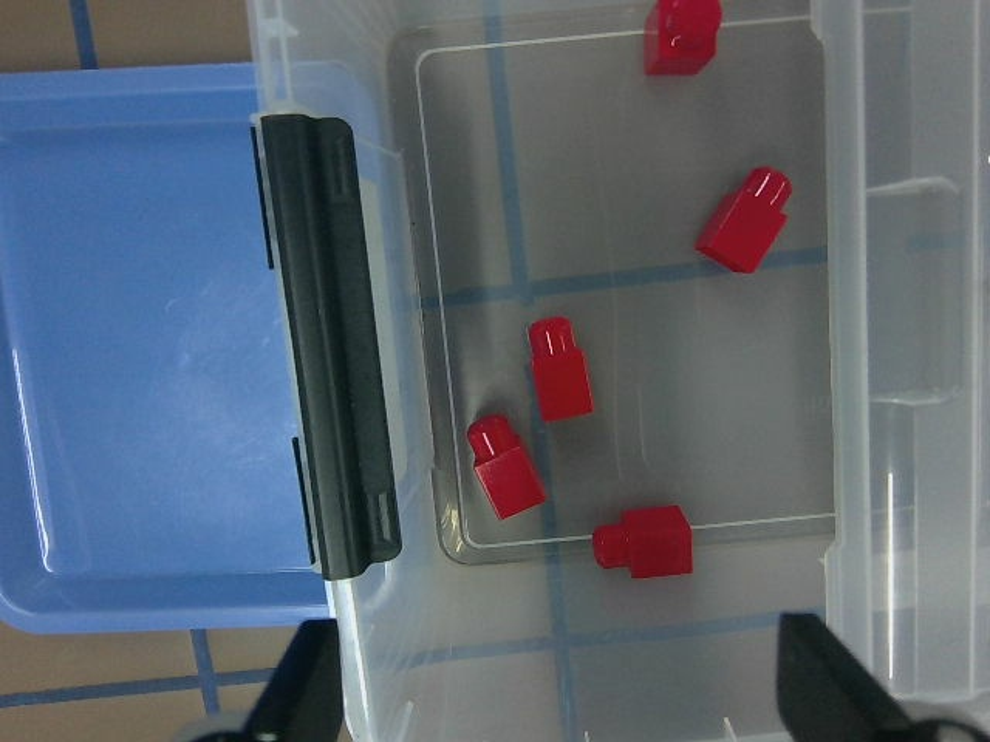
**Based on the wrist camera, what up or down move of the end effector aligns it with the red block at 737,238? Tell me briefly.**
A correction of 4.1 inches up.

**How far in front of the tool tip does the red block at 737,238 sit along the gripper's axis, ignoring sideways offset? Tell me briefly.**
Close to 9.9 inches.

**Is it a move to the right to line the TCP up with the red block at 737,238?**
yes

